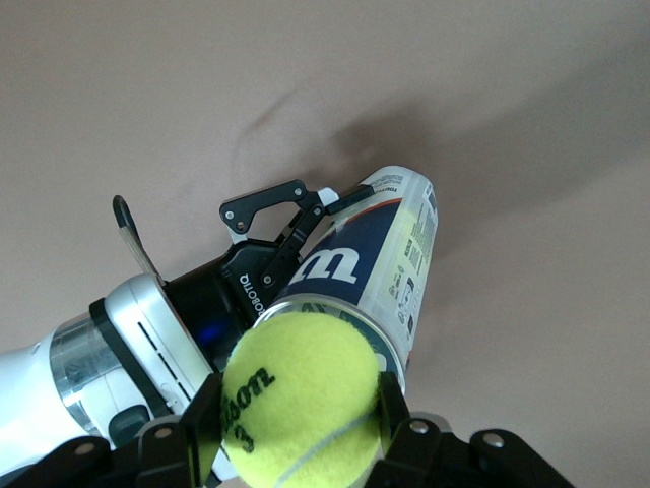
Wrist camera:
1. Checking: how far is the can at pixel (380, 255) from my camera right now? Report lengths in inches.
7.5 inches
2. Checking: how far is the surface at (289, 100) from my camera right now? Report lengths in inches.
13.2 inches
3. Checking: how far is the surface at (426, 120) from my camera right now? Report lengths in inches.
12.2 inches
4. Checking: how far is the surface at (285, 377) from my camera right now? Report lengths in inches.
5.2 inches
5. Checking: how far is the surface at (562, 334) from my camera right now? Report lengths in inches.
14.2 inches
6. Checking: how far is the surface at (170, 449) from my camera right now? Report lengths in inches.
4.1 inches
